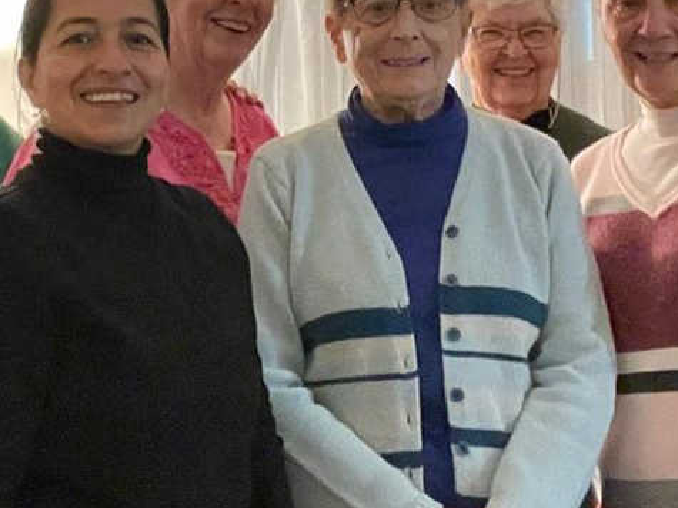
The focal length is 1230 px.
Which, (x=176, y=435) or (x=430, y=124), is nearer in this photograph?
(x=176, y=435)

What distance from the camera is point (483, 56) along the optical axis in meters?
2.28

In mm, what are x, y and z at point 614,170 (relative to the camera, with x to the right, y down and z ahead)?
(378, -115, 1668)

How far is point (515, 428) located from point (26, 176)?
2.04ft

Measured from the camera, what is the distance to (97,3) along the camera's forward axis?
4.35 feet

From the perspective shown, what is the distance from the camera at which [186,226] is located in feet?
4.43

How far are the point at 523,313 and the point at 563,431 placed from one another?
0.49 feet

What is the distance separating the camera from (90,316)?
1199mm

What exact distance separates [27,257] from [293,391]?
378 mm

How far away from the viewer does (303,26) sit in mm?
3548

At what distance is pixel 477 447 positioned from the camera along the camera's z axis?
1415 millimetres

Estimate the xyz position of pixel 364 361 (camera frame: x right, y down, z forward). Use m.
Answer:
(0.03, 0.12, 1.42)

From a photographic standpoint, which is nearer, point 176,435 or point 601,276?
point 176,435

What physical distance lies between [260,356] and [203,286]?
0.49ft

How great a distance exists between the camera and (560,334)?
148 cm

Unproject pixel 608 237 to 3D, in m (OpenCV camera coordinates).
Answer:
(0.36, -0.02, 1.60)

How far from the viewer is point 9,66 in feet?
11.7

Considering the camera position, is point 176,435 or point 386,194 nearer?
point 176,435

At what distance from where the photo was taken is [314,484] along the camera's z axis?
1415 millimetres

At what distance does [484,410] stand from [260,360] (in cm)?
27

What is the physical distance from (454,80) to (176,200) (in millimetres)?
2237
